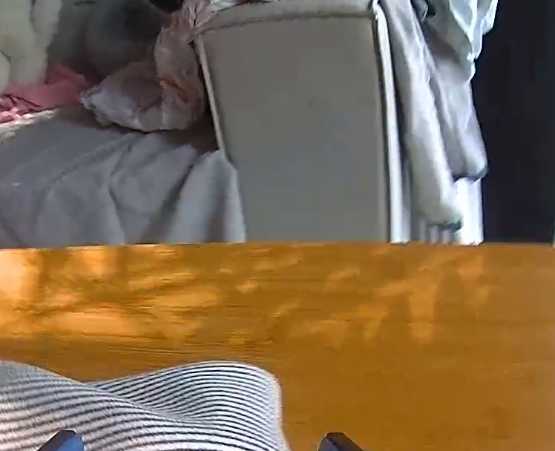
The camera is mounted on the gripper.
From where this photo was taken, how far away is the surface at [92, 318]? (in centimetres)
35.2 centimetres

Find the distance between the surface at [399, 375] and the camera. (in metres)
0.277 metres

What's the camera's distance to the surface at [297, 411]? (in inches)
10.3 inches

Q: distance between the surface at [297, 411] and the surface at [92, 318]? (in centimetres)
16.4 centimetres

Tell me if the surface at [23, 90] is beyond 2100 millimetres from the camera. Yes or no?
No

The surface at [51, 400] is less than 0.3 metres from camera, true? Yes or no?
Yes

